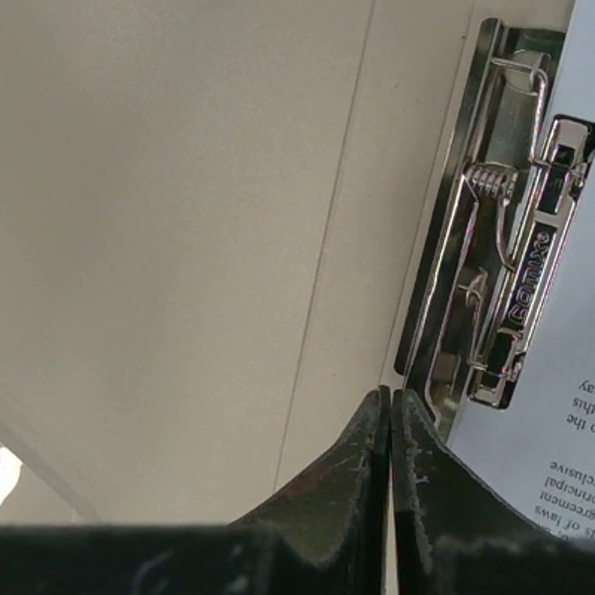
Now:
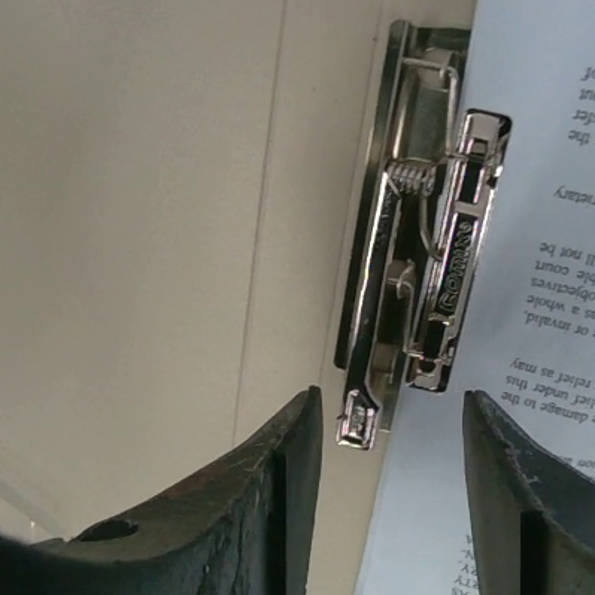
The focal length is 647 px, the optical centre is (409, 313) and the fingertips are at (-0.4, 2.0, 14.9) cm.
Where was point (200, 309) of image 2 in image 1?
[261, 304]
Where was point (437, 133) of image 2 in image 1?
[522, 138]
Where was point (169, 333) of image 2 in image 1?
[227, 325]
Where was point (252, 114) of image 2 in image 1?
[330, 108]
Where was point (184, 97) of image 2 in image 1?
[262, 87]
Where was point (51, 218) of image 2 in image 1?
[116, 202]
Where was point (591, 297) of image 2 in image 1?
out of view
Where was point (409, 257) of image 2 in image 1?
[481, 265]
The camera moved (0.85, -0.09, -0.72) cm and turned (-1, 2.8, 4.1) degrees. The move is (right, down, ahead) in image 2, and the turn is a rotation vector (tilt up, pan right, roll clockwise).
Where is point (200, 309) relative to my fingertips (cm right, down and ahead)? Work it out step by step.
Same point in image 1: (261, 304)
Lens distortion: small
Without the rotation = (261, 304) rotated by (1, -2.8, -4.1) degrees = (227, 304)
Parallax in x = 227 − 200 = 27 px
Pixels from centre = 227 − 409 = -182 px
Depth = (focal length × move right − pixels from centre × move ahead) / parallax = (647 × 0.85 − (-182) × (-0.72)) / 27 = (549.95 − 131.04) / 27 = 418.91 / 27 = 15.5 cm
Right of the camera = (x − centre x) × depth / focal length = (200 − 409) × 15.5 / 647 = -5.0 cm
Down from the camera = (y − centre y) × depth / focal length = (309 − 313) × 15.5 / 647 = -0.1 cm
From the fingertips = (right, down, depth) − fingertips = (-5.0, -0.1, 15.5) − (-0.4, 2.0, 14.9) = (-4.6, -2.1, 0.6) cm
Is that point where the fingertips would close? no
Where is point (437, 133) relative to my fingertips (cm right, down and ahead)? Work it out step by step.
Same point in image 1: (522, 138)
Lens distortion: small
Without the rotation = (522, 138) rotated by (1, -2.8, -4.1) degrees = (477, 121)
Parallax in x = 477 − 437 = 40 px
Pixels from centre = 477 − 409 = 68 px
Depth = (focal length × move right − pixels from centre × move ahead) / parallax = (647 × 0.85 − 68 × (-0.72)) / 40 = (549.95 − (-48.96)) / 40 = 598.91 / 40 = 15.0 cm
Right of the camera = (x − centre x) × depth / focal length = (437 − 409) × 15.0 / 647 = 0.6 cm
Down from the camera = (y − centre y) × depth / focal length = (133 − 313) × 15.0 / 647 = -4.2 cm
From the fingertips = (right, down, depth) − fingertips = (0.6, -4.2, 15.0) − (-0.4, 2.0, 14.9) = (1.0, -6.2, 0.1) cm
Is that point where the fingertips would close? no
